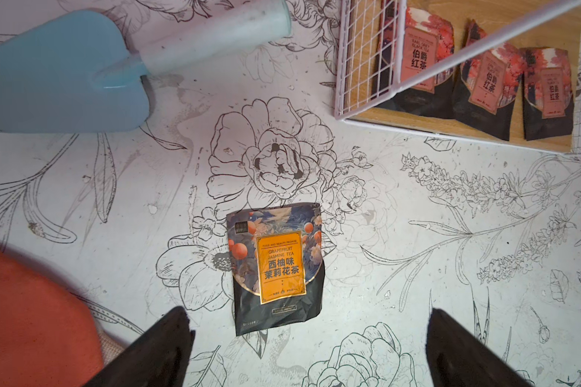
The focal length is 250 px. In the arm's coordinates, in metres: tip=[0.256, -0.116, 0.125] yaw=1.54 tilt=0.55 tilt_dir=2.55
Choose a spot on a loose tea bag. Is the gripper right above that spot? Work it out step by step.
Loose tea bag: pixel (275, 269)
Where the gripper would land: (267, 248)
Gap right in the image ≈ 0.006 m
Gap up in the image ≈ -0.017 m
Image right, in the arm's axes = (cos(yaw), sin(yaw)) = (cos(1.54), sin(1.54)) = (0.031, 1.000)
Image up, in the arm's axes = (-sin(yaw), cos(yaw)) = (-1.000, 0.031)
Move = gap right × image right + gap up × image up = 0.006 × (0.031, 1.000) + (-0.017) × (-1.000, 0.031) = (0.017, 0.005) m
Goal = tip + move = (0.256, -0.116) + (0.017, 0.005) = (0.273, -0.111) m
Length of the move = √(0.017² + 0.005²) = 0.018 m
Lined up (within 0.02 m)? 0.018 < 0.02, so yes
